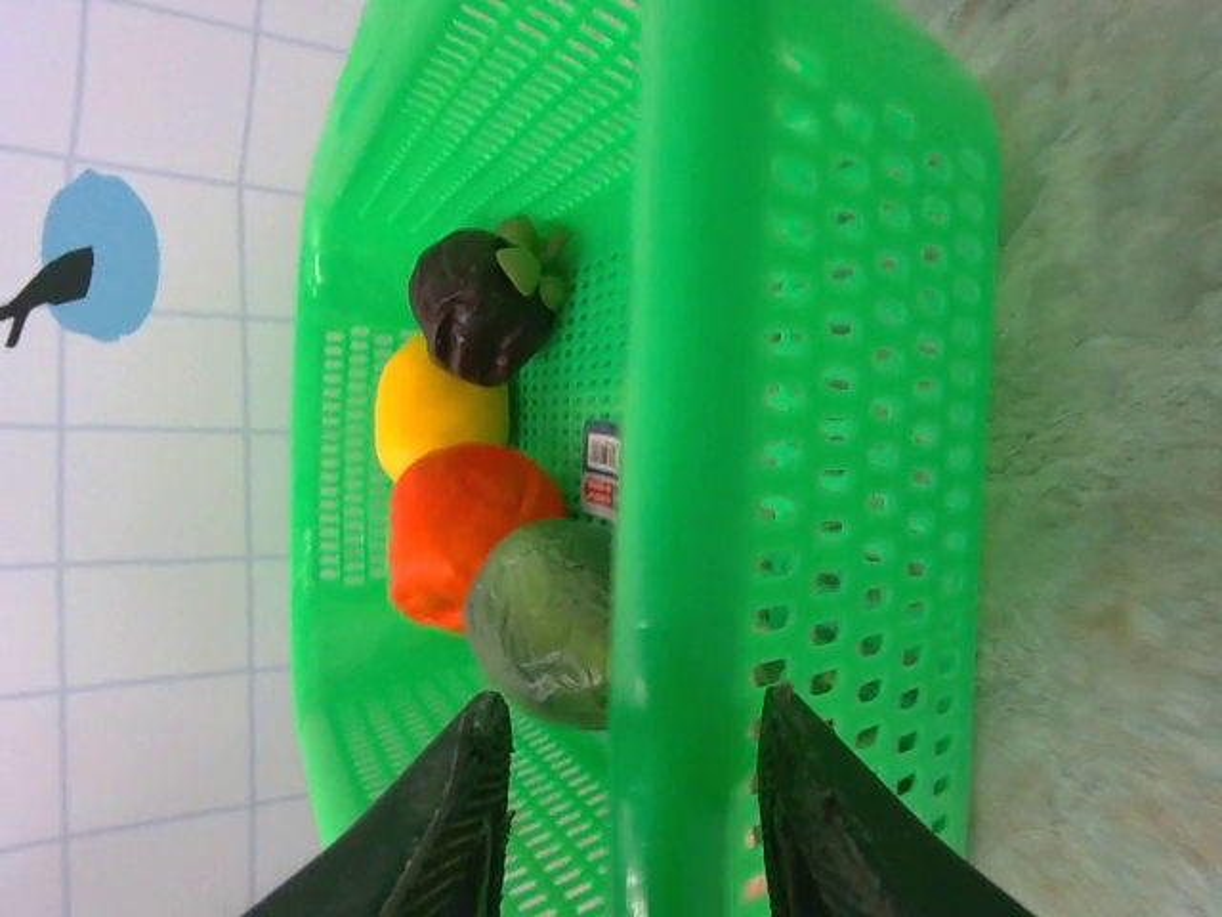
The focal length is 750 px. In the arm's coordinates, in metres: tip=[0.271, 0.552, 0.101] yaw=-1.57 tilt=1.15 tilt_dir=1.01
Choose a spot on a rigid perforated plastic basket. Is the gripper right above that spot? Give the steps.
Rigid perforated plastic basket: at (842, 383)
Where the gripper would land: (866, 694)
Offset right in the image ≈ 0.003 m
Offset up in the image ≈ 0.047 m
Image right, in the arm's axes = (cos(yaw), sin(yaw)) = (cos(-1.57), sin(-1.57)) = (0.001, -1.000)
Image up, in the arm's axes = (-sin(yaw), cos(yaw)) = (1.000, 0.001)
Move = offset right × image right + offset up × image up = 0.003 × (0.001, -1.000) + 0.047 × (1.000, 0.001) = (0.047, -0.003) m
Goal = tip + move = (0.271, 0.552) + (0.047, -0.003) = (0.318, 0.549) m
Length of the move = √(0.047² + (-0.003)²) = 0.047 m
Lined up (within 0.02 m)? 0.047 ≥ 0.02, so no
